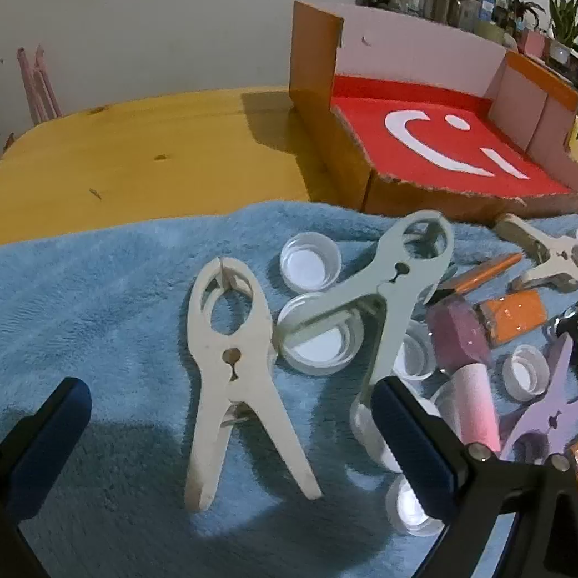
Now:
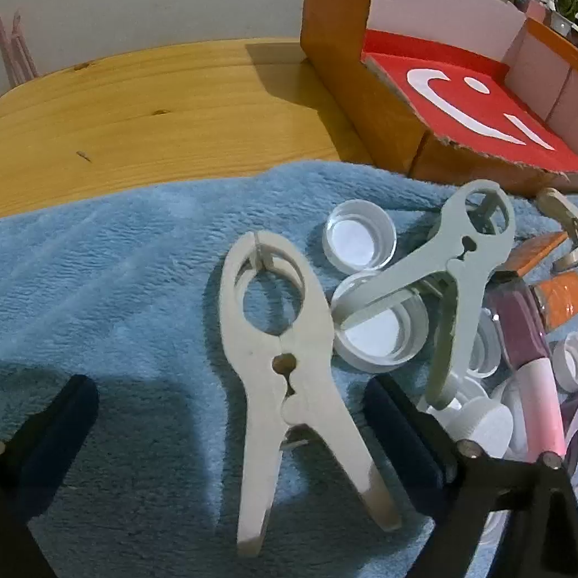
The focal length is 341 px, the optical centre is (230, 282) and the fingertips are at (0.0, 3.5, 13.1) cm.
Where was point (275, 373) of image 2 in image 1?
[224, 362]
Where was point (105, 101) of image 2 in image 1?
[115, 145]
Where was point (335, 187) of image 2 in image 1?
[293, 223]
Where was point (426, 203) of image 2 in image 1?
[376, 234]
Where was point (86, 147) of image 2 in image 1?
[98, 185]
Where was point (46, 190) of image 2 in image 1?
[63, 220]
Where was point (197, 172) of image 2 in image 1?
[186, 211]
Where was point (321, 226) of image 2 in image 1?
[279, 255]
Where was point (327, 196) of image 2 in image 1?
[287, 230]
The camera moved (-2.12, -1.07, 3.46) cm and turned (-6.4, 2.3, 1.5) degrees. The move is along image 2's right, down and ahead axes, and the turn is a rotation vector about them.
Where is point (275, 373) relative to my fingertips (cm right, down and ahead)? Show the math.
Same point in image 1: (224, 362)
Lens distortion: small
Without the rotation = (224, 362) rotated by (6.4, -2.3, -1.5) degrees = (212, 323)
Shift in x = 212 − 275 = -63 px
Pixels from centre = 212 − 230 = -18 px
Depth = (focal length × move right − pixels from centre × move ahead) / shift = (341 × (-2.12) − (-18) × 3.46) / (-63) = (-722.92 − (-62.28)) / (-63) = -660.64 / (-63) = 10.5 cm
Right of the camera = (x − centre x) × depth / focal length = (275 − 230) × 10.5 / 341 = 1.4 cm
Down from the camera = (y − centre y) × depth / focal length = (373 − 282) × 10.5 / 341 = 2.8 cm
Offset = (right, down, depth) − fingertips = (1.4, 2.8, 10.5) − (0.0, 3.5, 13.1) = (1.4, -0.7, -2.6) cm
Between the fingers? maybe
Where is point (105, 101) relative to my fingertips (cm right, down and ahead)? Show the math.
Same point in image 1: (115, 145)
Lens distortion: too large to triangulate
Depth ≈ 23.5 cm
Right of the camera ≈ -10.1 cm
Down from the camera ≈ -14.6 cm
Offset = (right, down, depth) − fingertips = (-10.1, -14.6, 23.5) − (0.0, 3.5, 13.1) = (-10.1, -18.1, 10.4) cm
Between the fingers? no
